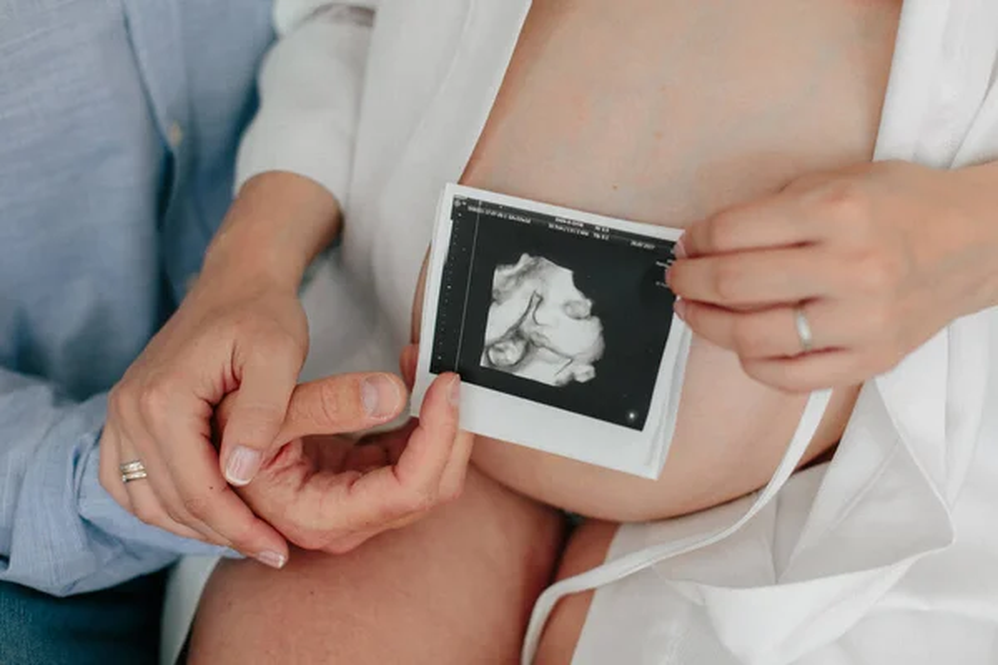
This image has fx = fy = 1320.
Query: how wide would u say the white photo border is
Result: 4.8 inches.
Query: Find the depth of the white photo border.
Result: 22.0 inches.
